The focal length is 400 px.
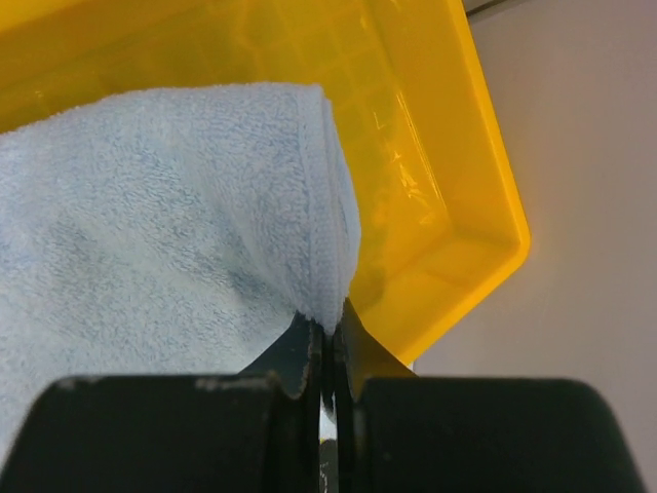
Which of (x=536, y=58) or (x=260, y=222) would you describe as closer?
(x=260, y=222)

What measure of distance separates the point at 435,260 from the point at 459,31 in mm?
157

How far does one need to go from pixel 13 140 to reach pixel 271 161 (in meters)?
0.107

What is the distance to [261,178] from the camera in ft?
0.410

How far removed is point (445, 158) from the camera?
0.947ft

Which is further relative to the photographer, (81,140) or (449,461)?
(81,140)

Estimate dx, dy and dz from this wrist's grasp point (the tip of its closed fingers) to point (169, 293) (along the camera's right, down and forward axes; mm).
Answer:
(-61, -3, 5)

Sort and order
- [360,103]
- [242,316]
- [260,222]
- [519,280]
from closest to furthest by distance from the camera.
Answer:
[260,222]
[242,316]
[360,103]
[519,280]

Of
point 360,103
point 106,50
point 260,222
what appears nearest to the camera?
point 260,222

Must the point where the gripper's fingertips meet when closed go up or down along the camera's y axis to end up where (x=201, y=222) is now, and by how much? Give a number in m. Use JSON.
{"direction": "up", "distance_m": 0.030}

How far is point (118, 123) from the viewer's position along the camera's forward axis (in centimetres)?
14.2

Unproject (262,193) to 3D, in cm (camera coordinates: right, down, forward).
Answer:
(-2.2, -1.8, 12.5)

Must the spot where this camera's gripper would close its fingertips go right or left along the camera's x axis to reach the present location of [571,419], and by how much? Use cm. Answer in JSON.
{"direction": "right", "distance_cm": 2.1}

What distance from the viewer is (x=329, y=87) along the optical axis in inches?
10.06

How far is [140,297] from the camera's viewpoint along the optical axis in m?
0.153

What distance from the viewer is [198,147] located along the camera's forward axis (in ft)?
0.437

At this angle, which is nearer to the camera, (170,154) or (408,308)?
(170,154)

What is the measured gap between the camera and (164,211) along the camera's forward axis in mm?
145

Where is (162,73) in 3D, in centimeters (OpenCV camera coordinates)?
(-9.0, -9.4, 21.1)

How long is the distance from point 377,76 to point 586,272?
7.33 inches

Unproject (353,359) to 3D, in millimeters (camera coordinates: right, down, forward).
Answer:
(4, 23, 86)

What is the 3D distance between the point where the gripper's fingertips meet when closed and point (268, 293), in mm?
22

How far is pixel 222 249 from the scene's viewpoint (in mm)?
146

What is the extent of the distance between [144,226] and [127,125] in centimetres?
3.6

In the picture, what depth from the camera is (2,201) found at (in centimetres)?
14.9

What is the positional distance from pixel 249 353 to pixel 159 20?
17.0cm

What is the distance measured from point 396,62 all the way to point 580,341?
22.0 centimetres
